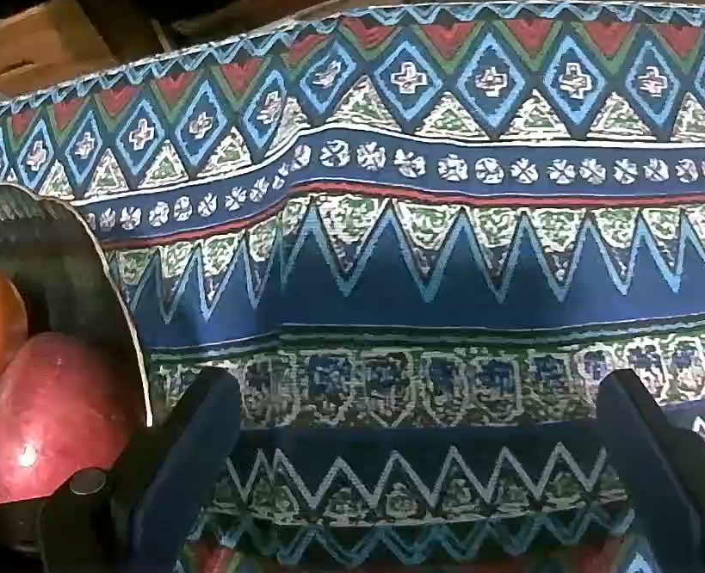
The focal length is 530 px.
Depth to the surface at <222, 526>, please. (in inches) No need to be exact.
7
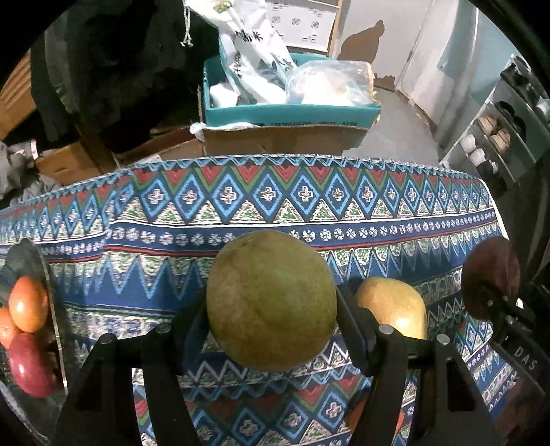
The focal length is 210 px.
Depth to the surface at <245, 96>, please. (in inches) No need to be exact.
14
